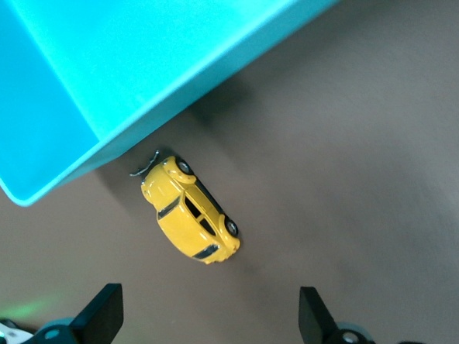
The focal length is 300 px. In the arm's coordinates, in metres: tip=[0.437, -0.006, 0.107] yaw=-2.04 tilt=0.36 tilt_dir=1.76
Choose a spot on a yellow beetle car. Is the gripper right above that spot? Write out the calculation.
Yellow beetle car: pixel (192, 220)
Going straight down, the gripper lands at: (255, 221)
Gap right in the picture: about -0.045 m
Gap up in the picture: about 0.011 m
Picture right, in the arm's axes = (cos(yaw), sin(yaw)) = (cos(-2.04), sin(-2.04)) = (-0.452, -0.892)
Picture up, in the arm's axes = (-sin(yaw), cos(yaw)) = (0.892, -0.452)
Move = gap right * picture right + gap up * picture up = -0.045 * (-0.452, -0.892) + 0.011 * (0.892, -0.452) = (0.030, 0.035) m
New position = tip + move = (0.437, -0.006) + (0.030, 0.035) = (0.467, 0.029) m
Distance to move = sqrt(0.030^2 + 0.035^2) = 0.046 m
Lined up (within 0.02 m)? 0.046 >= 0.02, so no
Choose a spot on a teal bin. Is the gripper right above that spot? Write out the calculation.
Teal bin: pixel (74, 70)
Going straight down, the gripper lands at: (255, 221)
Gap right in the picture: about -0.169 m
Gap up in the picture: about 0.134 m
Picture right, in the arm's axes = (cos(yaw), sin(yaw)) = (cos(-2.04), sin(-2.04)) = (-0.452, -0.892)
Picture up, in the arm's axes = (-sin(yaw), cos(yaw)) = (0.892, -0.452)
Move = gap right * picture right + gap up * picture up = -0.169 * (-0.452, -0.892) + 0.134 * (0.892, -0.452) = (0.196, 0.090) m
New position = tip + move = (0.437, -0.006) + (0.196, 0.090) = (0.633, 0.084) m
Distance to move = sqrt(0.196^2 + 0.090^2) = 0.216 m
Lined up (within 0.02 m)? 0.216 >= 0.02, so no
